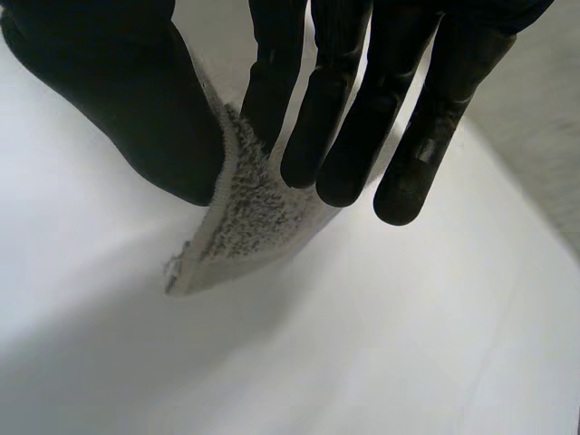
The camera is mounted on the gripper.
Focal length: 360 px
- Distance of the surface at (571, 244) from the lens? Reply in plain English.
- 23.1 inches from the camera.
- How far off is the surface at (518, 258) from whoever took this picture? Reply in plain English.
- It's 19.4 inches away.
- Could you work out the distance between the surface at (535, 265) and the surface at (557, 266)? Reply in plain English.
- Estimated: 2.4 inches.
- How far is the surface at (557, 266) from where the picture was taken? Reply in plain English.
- 20.9 inches.
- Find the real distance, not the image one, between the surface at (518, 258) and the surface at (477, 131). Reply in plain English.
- Around 9.4 inches, point to point.
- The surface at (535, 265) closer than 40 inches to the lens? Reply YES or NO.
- YES
